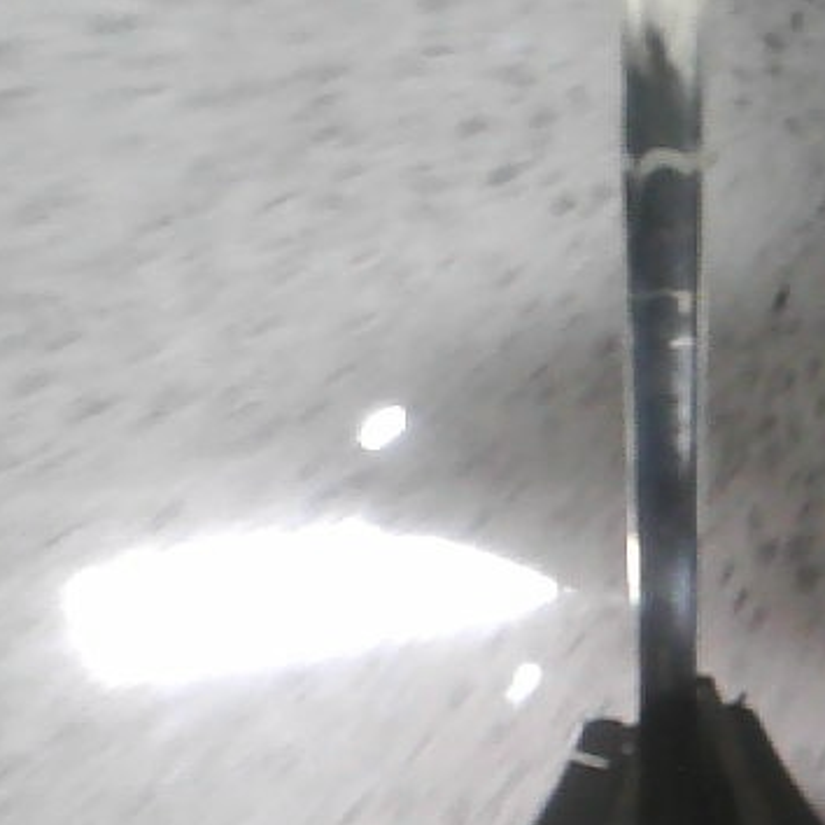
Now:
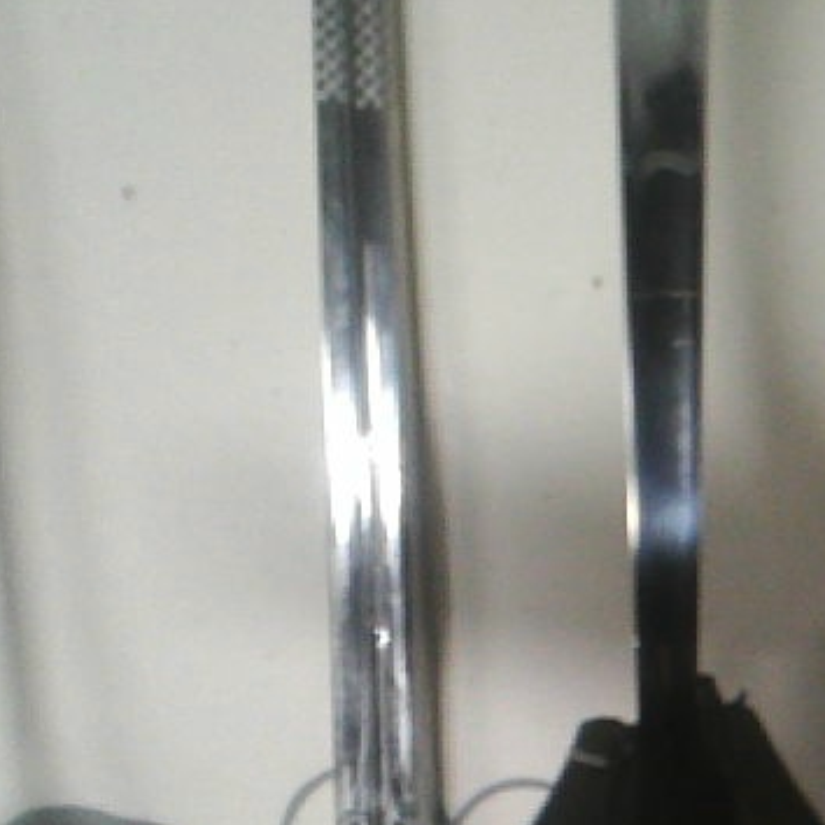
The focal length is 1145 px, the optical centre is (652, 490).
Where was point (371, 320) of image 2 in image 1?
out of view
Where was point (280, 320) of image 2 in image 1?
out of view
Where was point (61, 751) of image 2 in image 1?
out of view
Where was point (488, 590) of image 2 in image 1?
out of view
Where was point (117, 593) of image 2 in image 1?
out of view
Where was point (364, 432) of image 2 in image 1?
out of view
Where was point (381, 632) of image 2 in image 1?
out of view
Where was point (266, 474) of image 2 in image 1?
out of view
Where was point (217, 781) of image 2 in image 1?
out of view
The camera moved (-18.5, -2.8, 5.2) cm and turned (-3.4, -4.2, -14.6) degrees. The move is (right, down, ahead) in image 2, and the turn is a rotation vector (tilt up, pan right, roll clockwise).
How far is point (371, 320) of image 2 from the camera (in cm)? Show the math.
Same point in image 1: out of view, so can't triangulate
Depth by eye ≈ 13.3 cm
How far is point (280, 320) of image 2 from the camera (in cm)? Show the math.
Same point in image 1: out of view, so can't triangulate
Depth by eye ≈ 13.5 cm
